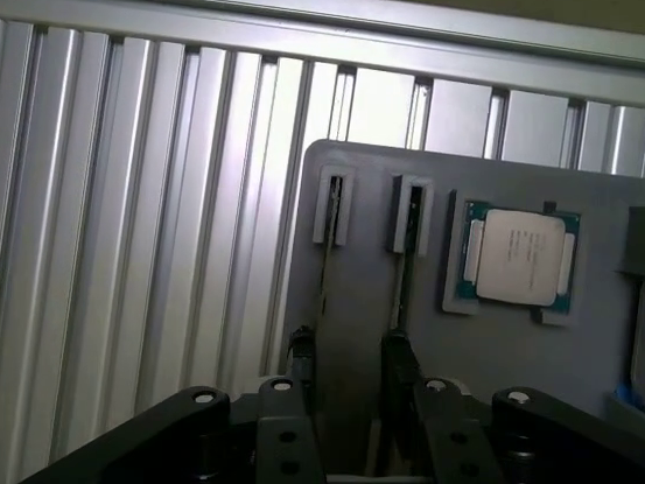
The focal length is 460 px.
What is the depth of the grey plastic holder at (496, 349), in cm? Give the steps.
Real size: about 16.9 cm
Edge pixels: (287, 300), (630, 343)
Size in pixels = sqrt((630 - 287)^2 + (343 - 300)^2) = 346 px
Distance = focal length * real size / size in pixels = 460 * 16.9 / 346 = 22.5 cm
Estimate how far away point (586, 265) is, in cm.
22.2
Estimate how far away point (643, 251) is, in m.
0.21
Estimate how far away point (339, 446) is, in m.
0.22
